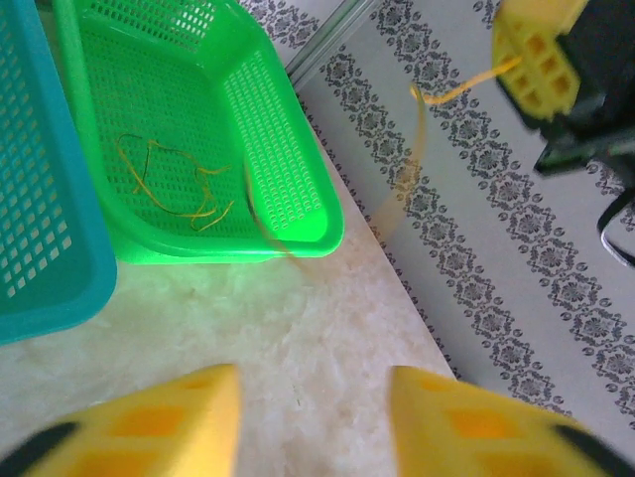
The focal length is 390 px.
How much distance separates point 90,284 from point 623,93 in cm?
28.3

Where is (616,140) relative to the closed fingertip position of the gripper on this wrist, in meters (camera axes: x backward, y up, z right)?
(-0.095, 0.084, 0.149)

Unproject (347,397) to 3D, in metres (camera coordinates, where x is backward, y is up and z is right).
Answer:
(-0.444, -0.178, 0.042)

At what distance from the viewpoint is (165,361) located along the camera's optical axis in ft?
1.052

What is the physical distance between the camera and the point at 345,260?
575 millimetres

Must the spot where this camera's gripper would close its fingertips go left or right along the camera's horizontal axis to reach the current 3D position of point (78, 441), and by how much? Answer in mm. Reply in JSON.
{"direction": "left", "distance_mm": 37}

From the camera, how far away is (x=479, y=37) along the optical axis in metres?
0.600

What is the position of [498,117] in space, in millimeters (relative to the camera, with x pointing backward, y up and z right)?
(-605, 193, 293)

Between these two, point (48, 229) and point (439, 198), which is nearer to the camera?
point (48, 229)

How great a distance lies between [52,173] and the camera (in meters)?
0.232

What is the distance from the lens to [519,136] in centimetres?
59.3

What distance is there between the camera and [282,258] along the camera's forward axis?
1.578 feet

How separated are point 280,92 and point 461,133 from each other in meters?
0.324

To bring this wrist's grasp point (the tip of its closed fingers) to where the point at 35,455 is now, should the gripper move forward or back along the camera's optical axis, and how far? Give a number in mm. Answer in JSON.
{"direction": "back", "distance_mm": 38}

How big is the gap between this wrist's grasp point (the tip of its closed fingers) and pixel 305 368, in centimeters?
34.5

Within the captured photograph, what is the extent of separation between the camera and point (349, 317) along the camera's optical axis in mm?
518

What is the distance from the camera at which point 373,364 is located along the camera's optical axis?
505 millimetres

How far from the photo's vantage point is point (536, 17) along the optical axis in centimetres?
18.4

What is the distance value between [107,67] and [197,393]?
45.8 cm

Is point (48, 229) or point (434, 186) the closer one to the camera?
point (48, 229)

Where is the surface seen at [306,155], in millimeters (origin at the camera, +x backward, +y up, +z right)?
(-458, 101, -6)

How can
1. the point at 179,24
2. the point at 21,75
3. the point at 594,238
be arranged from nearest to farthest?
1. the point at 21,75
2. the point at 179,24
3. the point at 594,238

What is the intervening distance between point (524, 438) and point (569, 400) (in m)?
0.701

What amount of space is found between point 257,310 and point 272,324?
23 mm

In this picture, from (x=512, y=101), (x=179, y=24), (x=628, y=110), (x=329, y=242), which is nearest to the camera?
(x=628, y=110)

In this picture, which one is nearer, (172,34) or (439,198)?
(172,34)

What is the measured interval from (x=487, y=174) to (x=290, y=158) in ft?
1.143
